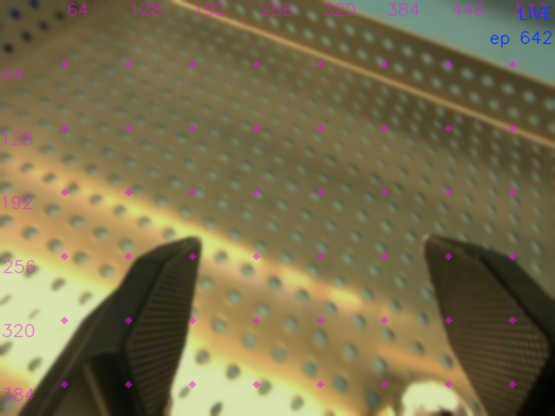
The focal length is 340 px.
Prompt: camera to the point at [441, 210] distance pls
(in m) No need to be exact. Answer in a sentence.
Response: The point at [441, 210] appears at a camera distance of 0.26 m.

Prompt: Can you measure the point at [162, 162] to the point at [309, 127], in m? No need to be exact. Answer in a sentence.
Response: Measured in 3D, the distance from the point at [162, 162] to the point at [309, 127] is 0.12 m.

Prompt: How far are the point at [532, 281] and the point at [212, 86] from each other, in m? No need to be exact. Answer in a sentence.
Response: The distance separating the point at [532, 281] and the point at [212, 86] is roughly 0.27 m.

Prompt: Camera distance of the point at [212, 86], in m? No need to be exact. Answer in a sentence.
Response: The distance between the camera and the point at [212, 86] comes out to 0.28 m.

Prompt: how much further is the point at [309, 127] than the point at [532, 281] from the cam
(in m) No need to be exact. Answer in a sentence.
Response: The range offset of the point at [309, 127] beyond the point at [532, 281] is 0.21 m.

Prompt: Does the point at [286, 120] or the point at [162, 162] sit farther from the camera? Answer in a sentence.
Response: Given the point at [286, 120] and the point at [162, 162], the farther one from the lens is the point at [286, 120].

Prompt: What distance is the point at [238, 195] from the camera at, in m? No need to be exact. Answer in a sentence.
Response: Seen from the camera, the point at [238, 195] lies at a depth of 0.24 m.

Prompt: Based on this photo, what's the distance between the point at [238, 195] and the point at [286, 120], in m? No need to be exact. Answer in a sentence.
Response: As the crow flies, the point at [238, 195] to the point at [286, 120] is 0.08 m.

